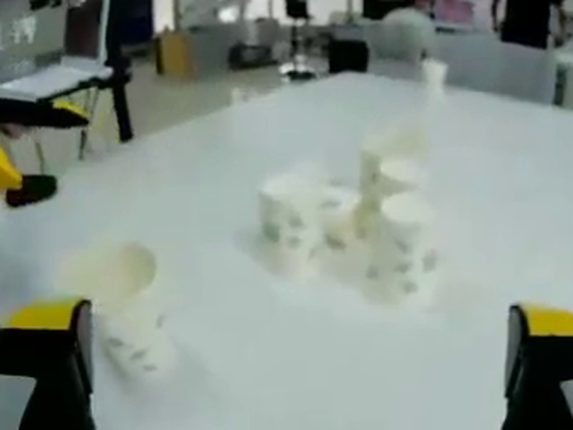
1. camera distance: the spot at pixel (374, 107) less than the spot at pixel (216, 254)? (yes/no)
no
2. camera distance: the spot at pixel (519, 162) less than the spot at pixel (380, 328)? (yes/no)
no
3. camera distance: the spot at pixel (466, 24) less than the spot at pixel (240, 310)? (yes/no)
no
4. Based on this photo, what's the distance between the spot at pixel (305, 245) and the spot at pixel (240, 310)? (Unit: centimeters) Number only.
9.2
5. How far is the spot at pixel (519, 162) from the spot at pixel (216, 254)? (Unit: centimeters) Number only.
52.7
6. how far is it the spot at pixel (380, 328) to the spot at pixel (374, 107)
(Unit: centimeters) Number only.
68.4
